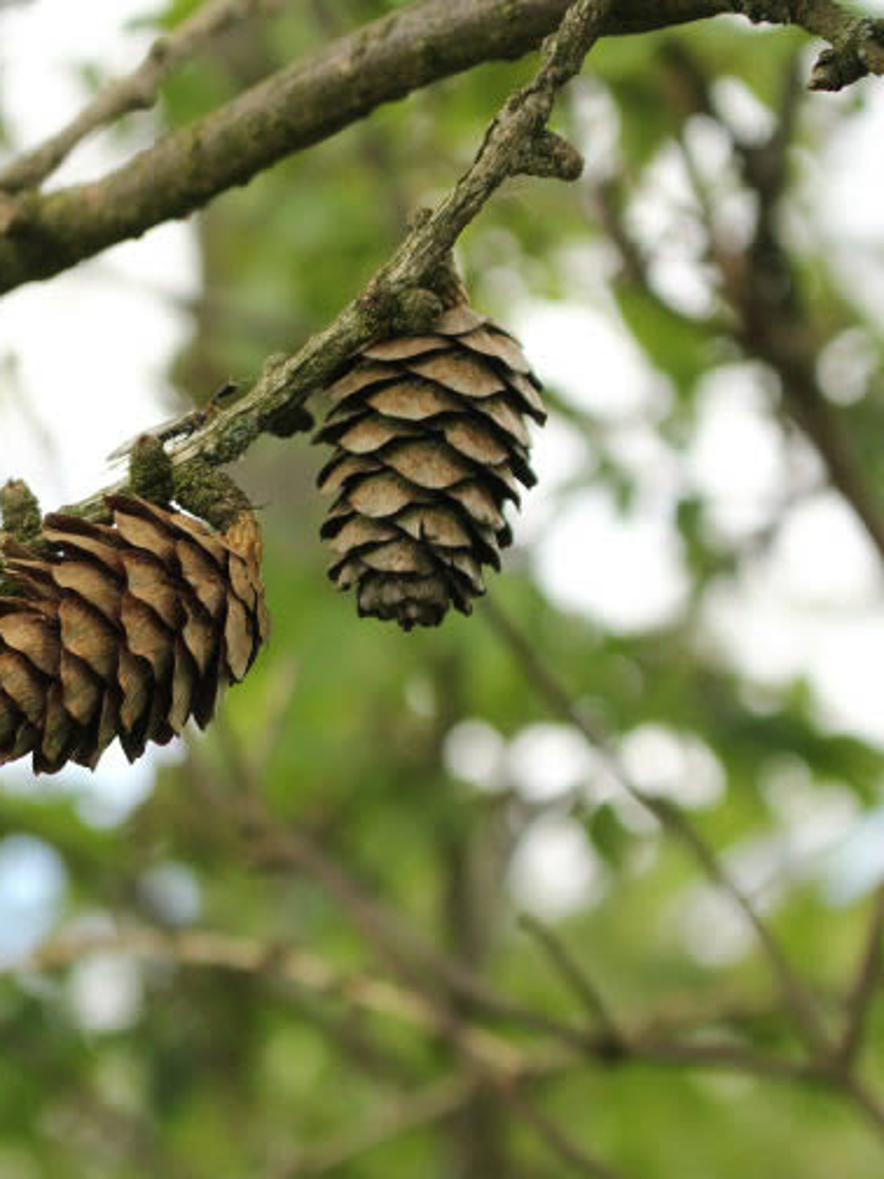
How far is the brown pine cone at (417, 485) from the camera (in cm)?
82.1
